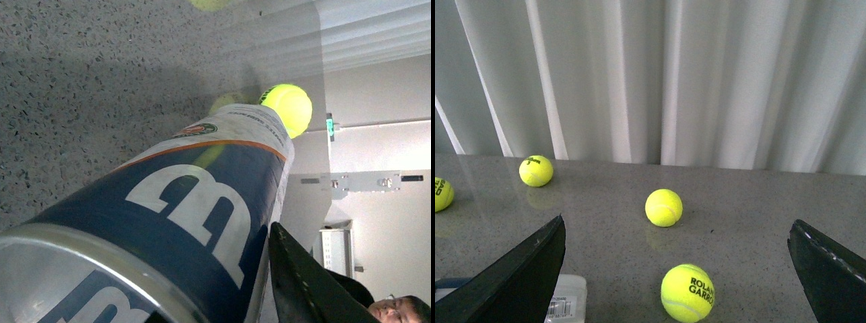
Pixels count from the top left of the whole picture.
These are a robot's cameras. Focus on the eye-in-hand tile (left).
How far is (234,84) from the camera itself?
1.060ft

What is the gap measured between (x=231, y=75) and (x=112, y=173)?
0.252 meters

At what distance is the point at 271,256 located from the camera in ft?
0.290

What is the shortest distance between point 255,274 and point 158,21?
18.5 centimetres

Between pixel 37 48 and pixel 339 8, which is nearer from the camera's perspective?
pixel 37 48

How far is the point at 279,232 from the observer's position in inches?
3.38

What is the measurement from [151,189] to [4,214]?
0.073 metres

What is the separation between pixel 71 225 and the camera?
2.47 inches

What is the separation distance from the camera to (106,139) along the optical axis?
6.16 inches

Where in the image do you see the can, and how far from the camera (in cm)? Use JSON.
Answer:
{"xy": [178, 213], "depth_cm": 7.2}

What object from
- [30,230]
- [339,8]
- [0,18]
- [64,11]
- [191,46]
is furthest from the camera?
[339,8]

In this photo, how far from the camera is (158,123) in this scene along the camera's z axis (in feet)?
0.649

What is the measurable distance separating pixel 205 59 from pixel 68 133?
163 millimetres

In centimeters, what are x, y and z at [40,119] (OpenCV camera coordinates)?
(-7.4, -1.8, 12.5)

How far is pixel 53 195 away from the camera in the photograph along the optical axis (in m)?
0.128

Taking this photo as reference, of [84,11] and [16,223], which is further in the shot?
[84,11]

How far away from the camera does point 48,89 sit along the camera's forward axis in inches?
5.08

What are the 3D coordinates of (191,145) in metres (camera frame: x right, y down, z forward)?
(-0.009, -0.006, 0.116)
